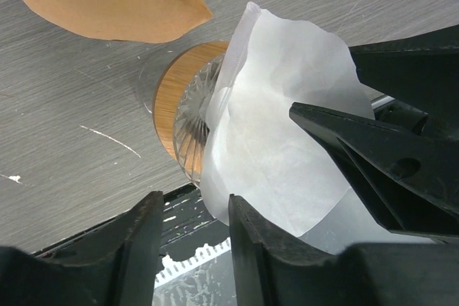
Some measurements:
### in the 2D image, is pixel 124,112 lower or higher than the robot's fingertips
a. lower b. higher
b

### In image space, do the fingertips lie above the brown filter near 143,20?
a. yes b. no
b

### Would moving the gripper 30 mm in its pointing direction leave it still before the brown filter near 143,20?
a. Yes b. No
a

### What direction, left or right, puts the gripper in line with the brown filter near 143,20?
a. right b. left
b

